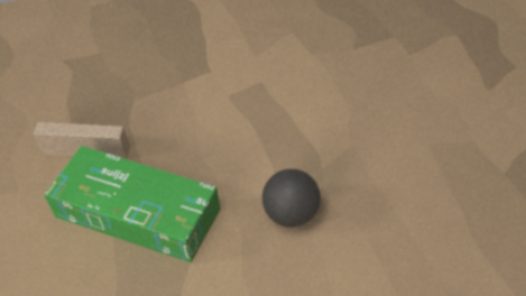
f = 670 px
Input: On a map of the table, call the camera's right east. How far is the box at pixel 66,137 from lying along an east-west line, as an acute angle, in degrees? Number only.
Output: 6
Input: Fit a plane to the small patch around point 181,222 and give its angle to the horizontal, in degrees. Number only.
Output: 0
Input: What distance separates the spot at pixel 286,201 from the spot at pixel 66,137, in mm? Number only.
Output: 172
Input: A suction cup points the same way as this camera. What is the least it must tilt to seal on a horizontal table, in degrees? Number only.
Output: 41
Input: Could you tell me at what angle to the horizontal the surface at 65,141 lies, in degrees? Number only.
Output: 90
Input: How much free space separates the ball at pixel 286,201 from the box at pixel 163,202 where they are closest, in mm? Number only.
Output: 30
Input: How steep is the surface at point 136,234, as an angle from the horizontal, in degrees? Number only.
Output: 90
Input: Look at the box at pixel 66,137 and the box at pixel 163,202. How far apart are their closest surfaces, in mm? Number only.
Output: 11
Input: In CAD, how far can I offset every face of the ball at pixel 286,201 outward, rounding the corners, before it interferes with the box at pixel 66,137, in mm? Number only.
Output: 112
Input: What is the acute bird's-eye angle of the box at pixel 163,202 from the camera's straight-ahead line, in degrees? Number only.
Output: 64
